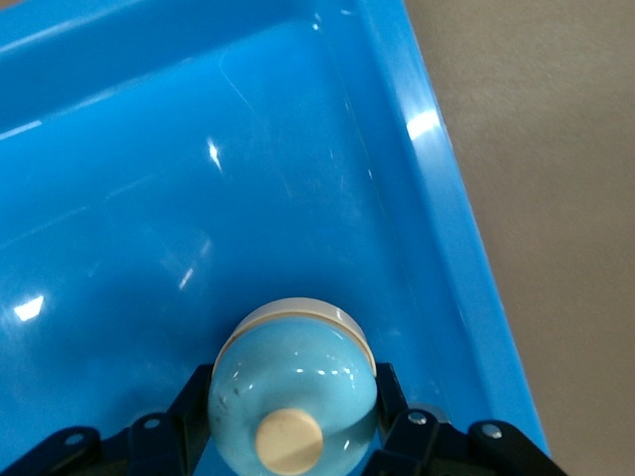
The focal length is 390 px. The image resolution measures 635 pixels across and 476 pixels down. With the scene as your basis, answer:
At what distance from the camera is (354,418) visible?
0.115 meters

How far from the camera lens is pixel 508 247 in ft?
0.517

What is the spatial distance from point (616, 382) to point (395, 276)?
103mm

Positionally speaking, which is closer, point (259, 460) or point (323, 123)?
point (259, 460)

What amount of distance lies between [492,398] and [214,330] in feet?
0.362

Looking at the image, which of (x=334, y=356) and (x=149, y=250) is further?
(x=149, y=250)

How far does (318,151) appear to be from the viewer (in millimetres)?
155

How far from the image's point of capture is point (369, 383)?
4.79 inches

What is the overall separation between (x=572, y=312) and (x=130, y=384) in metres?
0.192

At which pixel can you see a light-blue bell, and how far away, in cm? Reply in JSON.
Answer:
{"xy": [294, 398], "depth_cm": 11.1}

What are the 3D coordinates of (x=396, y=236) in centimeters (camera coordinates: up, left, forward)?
(0.1, -3.1, 15.5)

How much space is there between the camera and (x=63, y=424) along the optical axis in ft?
0.561

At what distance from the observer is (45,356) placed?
17.0 cm

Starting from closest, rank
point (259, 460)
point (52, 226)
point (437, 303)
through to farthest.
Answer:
1. point (259, 460)
2. point (437, 303)
3. point (52, 226)

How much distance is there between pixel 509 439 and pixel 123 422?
0.157 meters

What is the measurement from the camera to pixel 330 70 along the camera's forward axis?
0.153 m

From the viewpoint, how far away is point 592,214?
6.11 inches

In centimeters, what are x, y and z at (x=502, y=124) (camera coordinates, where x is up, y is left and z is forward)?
(4.7, -7.4, 15.5)
